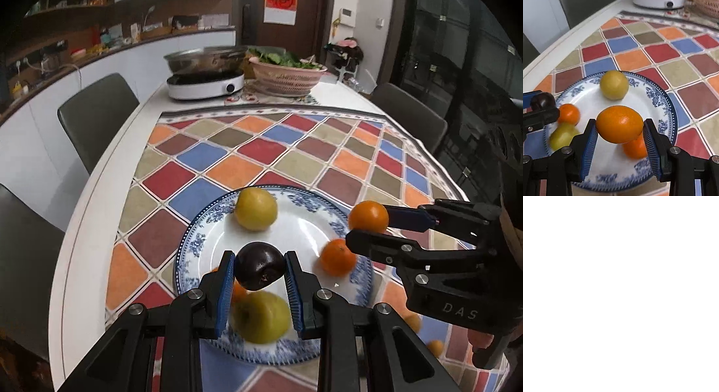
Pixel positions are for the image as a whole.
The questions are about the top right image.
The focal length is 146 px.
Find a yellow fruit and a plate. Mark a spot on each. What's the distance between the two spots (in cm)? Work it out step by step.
Yellow fruit: pixel (614, 85), depth ≈ 22.6 cm
Plate: pixel (662, 100), depth ≈ 22.6 cm
Gap in the image plane ≈ 8.0 cm
Depth gap = 22.6 - 22.6 = 0.0 cm
Distance = √(gap in the image plane² + depth gap²) = √(8.0² + 0.0²) = 8.0 cm
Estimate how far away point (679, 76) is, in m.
0.271
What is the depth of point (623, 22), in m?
0.464
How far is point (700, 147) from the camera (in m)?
0.174
